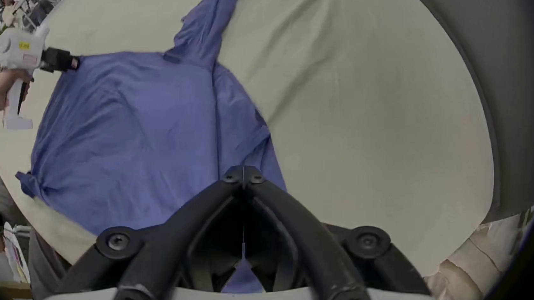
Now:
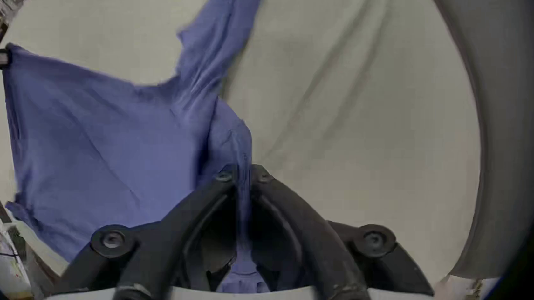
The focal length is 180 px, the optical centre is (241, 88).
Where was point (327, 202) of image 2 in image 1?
[310, 115]
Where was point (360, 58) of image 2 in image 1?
[320, 17]
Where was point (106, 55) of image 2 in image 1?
[126, 42]
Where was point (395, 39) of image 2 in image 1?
[353, 4]
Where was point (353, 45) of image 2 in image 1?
[314, 11]
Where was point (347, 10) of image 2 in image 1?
out of view
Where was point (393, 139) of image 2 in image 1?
[362, 69]
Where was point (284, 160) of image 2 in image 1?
[265, 83]
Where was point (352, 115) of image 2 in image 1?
[317, 52]
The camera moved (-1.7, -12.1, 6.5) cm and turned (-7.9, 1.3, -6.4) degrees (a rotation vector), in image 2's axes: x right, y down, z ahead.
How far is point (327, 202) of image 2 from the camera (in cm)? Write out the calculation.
In image 1: (310, 115)
Lens distortion: too large to triangulate
Depth by eye ~ 17.1 cm
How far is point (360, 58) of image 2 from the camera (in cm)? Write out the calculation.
In image 1: (320, 17)
Lens distortion: too large to triangulate
Depth by eye ~ 24.2 cm
